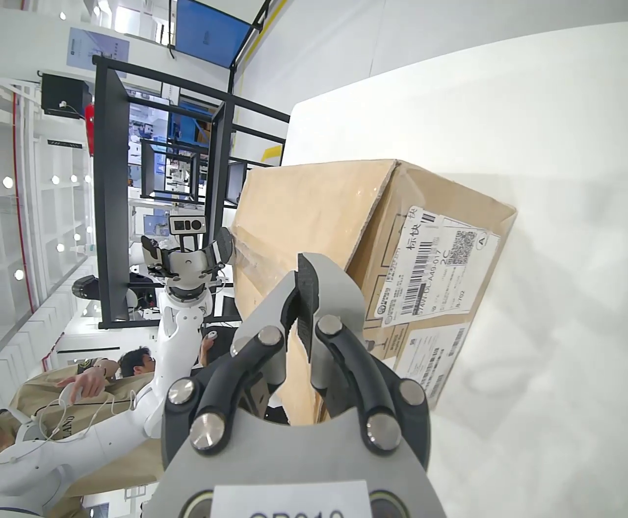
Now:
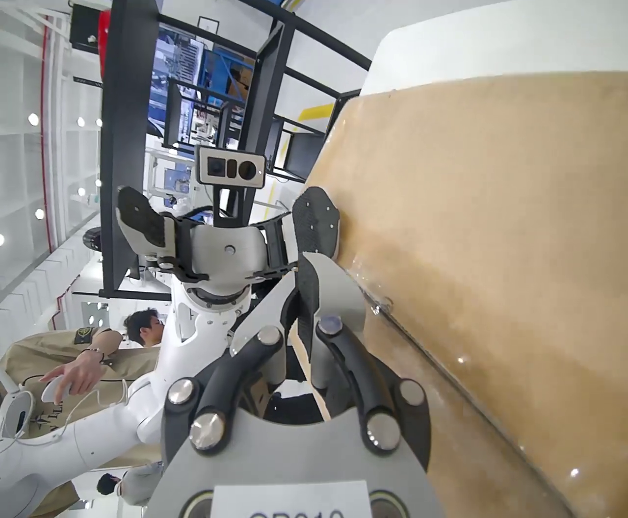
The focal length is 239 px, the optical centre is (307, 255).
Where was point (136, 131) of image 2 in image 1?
[120, 184]
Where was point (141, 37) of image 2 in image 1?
[118, 118]
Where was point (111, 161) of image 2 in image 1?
[103, 214]
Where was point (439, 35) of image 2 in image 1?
[322, 105]
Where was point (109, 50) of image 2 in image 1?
[96, 133]
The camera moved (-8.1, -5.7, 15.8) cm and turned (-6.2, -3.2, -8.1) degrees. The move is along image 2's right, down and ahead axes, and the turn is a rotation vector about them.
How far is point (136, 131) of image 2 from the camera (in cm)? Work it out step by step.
In image 1: (120, 184)
Lens distortion: too large to triangulate
Estimated depth ≈ 62.3 cm
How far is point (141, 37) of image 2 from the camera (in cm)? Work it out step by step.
In image 1: (118, 118)
Lens distortion: too large to triangulate
Estimated depth ≈ 51.3 cm
